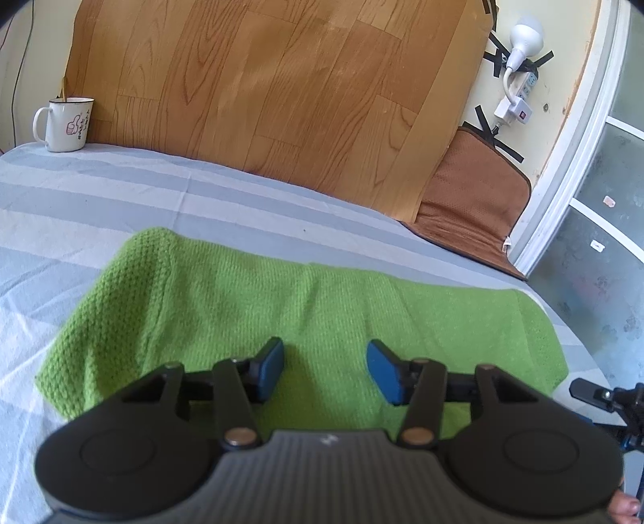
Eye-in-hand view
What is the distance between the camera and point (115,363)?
approximately 107 millimeters
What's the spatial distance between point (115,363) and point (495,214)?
approximately 812 millimeters
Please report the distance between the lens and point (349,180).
approximately 566 millimeters
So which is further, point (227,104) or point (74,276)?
point (227,104)
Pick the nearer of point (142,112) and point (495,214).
point (142,112)
